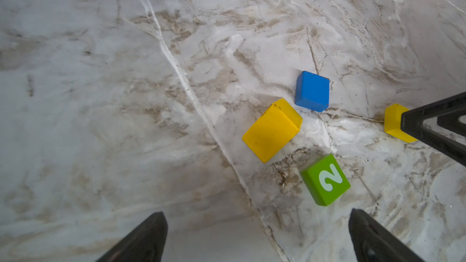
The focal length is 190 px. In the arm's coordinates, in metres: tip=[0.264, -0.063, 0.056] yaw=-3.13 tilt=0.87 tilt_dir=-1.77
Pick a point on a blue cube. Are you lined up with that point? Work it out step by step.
Blue cube: pixel (312, 88)
Where the gripper would land if it went straight down: (240, 216)
Offset right in the image: about 0.064 m
Offset up in the image: about 0.104 m
Image right, in the arm's axes = (cos(yaw), sin(yaw)) = (cos(-3.13), sin(-3.13)) = (-1.000, -0.012)
Image up, in the arm's axes = (-sin(yaw), cos(yaw)) = (0.012, -1.000)
Move = offset right * image right + offset up * image up = 0.064 * (-1.000, -0.012) + 0.104 * (0.012, -1.000) = (-0.063, -0.105) m
Goal = tip + move = (0.264, -0.063) + (-0.063, -0.105) = (0.201, -0.168) m
Distance to move = sqrt((-0.063)^2 + (-0.105)^2) = 0.122 m
Lined up (within 0.02 m)? 0.122 >= 0.02, so no
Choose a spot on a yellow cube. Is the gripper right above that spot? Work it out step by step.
Yellow cube: pixel (274, 129)
Where the gripper would land if it went straight down: (240, 216)
Offset right in the image: about 0.023 m
Offset up in the image: about 0.060 m
Image right, in the arm's axes = (cos(yaw), sin(yaw)) = (cos(-3.13), sin(-3.13)) = (-1.000, -0.012)
Image up, in the arm's axes = (-sin(yaw), cos(yaw)) = (0.012, -1.000)
Move = offset right * image right + offset up * image up = 0.023 * (-1.000, -0.012) + 0.060 * (0.012, -1.000) = (-0.022, -0.060) m
Goal = tip + move = (0.264, -0.063) + (-0.022, -0.060) = (0.242, -0.123) m
Distance to move = sqrt((-0.022)^2 + (-0.060)^2) = 0.064 m
Lined up (within 0.02 m)? 0.064 >= 0.02, so no
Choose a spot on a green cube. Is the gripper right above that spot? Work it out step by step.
Green cube: pixel (327, 183)
Where the gripper would land if it went straight down: (240, 216)
Offset right in the image: about 0.068 m
Offset up in the image: about 0.022 m
Image right, in the arm's axes = (cos(yaw), sin(yaw)) = (cos(-3.13), sin(-3.13)) = (-1.000, -0.012)
Image up, in the arm's axes = (-sin(yaw), cos(yaw)) = (0.012, -1.000)
Move = offset right * image right + offset up * image up = 0.068 * (-1.000, -0.012) + 0.022 * (0.012, -1.000) = (-0.068, -0.023) m
Goal = tip + move = (0.264, -0.063) + (-0.068, -0.023) = (0.196, -0.086) m
Distance to move = sqrt((-0.068)^2 + (-0.023)^2) = 0.072 m
Lined up (within 0.02 m)? 0.072 >= 0.02, so no
